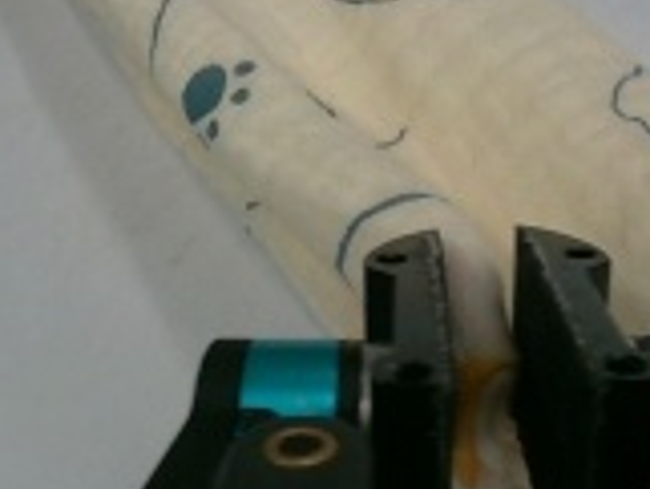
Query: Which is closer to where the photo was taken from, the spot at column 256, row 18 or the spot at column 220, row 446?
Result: It looks like the spot at column 220, row 446 is nearer.
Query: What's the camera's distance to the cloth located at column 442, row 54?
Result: That's 0.147 meters.
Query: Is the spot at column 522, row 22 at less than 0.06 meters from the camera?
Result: no
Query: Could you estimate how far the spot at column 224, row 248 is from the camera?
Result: I'd say 0.166 meters.
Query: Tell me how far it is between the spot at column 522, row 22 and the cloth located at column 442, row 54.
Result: Roughly 0.014 meters.
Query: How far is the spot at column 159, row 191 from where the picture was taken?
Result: Roughly 0.182 meters from the viewpoint.
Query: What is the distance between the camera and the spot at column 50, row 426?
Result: That's 0.159 meters.
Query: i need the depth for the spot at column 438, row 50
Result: About 0.148 meters.
